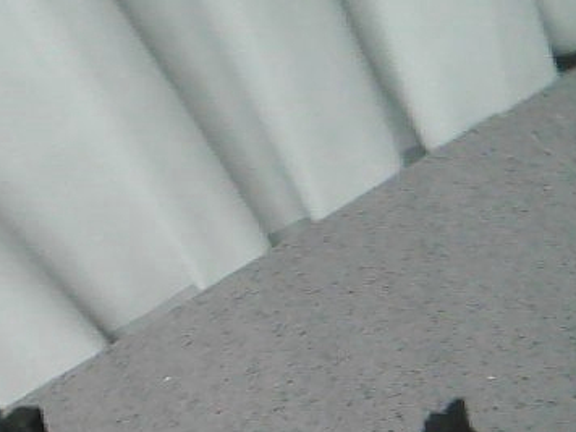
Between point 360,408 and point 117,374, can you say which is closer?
point 360,408

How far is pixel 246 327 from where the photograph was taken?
2.000ft

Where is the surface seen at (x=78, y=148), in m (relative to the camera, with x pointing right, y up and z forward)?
(-0.144, 0.047, 0.542)

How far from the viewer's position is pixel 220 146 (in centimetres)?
60.0

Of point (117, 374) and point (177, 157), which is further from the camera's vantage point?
point (117, 374)

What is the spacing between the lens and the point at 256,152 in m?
0.619

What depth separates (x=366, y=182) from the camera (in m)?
0.665

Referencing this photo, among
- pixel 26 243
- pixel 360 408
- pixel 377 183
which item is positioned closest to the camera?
pixel 360 408

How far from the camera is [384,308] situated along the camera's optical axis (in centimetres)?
58.8

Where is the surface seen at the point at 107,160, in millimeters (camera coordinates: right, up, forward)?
(-124, 38, 540)

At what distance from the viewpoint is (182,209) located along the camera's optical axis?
578mm

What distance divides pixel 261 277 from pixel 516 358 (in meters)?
0.206

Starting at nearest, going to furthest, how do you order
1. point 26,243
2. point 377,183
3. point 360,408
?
point 360,408, point 26,243, point 377,183

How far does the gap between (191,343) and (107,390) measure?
0.244 feet

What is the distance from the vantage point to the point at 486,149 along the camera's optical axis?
0.661 metres

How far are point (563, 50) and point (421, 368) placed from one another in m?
0.346

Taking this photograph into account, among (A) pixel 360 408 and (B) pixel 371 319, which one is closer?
(A) pixel 360 408

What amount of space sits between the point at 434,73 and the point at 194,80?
19.4cm

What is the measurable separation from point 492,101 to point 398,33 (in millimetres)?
118

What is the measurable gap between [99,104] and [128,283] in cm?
19.7

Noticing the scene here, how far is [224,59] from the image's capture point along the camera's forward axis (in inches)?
21.59

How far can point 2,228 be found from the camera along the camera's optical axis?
21.72 inches

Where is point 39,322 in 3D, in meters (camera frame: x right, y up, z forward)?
(-0.186, -0.080, 0.587)
